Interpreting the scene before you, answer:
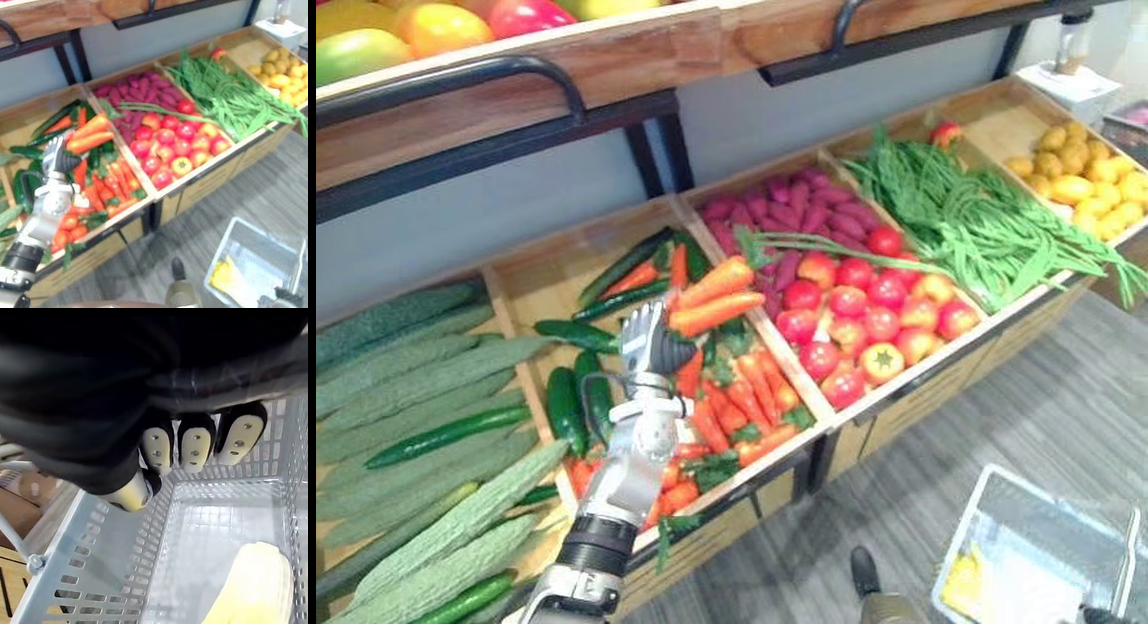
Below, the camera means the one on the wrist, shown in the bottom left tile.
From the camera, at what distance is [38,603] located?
16.0 centimetres

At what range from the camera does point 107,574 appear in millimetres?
244

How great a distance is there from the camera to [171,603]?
0.300m

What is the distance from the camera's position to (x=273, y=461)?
308 millimetres

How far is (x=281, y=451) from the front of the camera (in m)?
0.290

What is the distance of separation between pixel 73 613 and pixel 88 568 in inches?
1.71

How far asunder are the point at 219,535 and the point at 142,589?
0.510 ft

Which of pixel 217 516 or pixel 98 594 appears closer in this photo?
pixel 98 594

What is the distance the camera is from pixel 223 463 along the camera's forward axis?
0.345 feet

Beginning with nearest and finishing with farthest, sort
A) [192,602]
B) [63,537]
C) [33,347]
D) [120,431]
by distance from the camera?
[33,347], [120,431], [63,537], [192,602]

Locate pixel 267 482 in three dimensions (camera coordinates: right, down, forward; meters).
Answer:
(0.200, 0.022, 0.334)

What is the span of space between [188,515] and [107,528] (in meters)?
0.176

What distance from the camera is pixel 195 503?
37.6 cm

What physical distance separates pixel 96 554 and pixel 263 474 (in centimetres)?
29.5

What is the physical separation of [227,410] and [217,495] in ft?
1.036

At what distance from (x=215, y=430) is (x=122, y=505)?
0.058 m

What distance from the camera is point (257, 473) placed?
335 millimetres

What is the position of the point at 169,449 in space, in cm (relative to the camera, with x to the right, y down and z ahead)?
(0.7, -0.9, 9.1)

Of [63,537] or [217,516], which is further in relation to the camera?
[217,516]

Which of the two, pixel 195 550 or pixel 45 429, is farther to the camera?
pixel 195 550

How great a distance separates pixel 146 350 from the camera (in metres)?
0.052

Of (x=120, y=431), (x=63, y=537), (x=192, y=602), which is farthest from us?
(x=192, y=602)

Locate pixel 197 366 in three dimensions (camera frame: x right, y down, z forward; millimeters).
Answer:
(13, -31, 59)
